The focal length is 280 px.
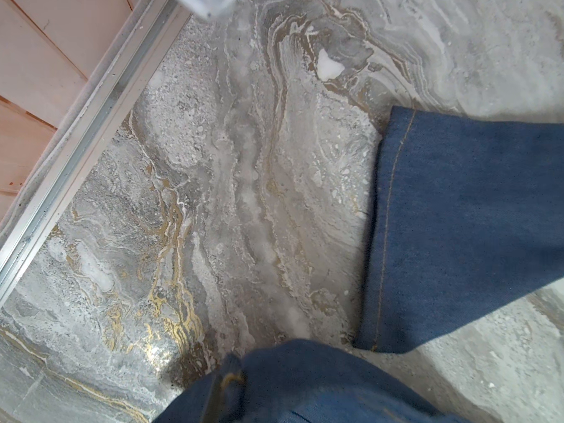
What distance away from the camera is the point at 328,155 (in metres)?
0.22

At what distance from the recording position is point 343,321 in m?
0.21

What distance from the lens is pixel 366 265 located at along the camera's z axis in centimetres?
21.7

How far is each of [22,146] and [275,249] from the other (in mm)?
218

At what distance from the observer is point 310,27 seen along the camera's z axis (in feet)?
0.71

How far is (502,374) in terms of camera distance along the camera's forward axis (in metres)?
0.23

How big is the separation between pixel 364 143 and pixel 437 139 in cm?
4.9

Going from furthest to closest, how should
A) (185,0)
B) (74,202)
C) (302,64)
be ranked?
(302,64) > (74,202) > (185,0)

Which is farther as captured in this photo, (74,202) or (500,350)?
(500,350)

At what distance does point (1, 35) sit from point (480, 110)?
1.058 feet

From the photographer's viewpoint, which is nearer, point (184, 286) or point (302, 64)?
point (184, 286)

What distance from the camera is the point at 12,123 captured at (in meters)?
0.18

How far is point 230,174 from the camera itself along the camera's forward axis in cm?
20.3

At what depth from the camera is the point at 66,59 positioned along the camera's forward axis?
200 mm

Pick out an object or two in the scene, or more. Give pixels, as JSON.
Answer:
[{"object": "trousers", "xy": [299, 382]}]

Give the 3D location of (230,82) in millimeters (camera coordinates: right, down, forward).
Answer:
(-39, -87, 206)

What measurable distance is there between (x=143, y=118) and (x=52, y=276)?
0.13 meters

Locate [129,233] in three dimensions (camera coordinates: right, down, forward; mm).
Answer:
(-111, 15, 189)
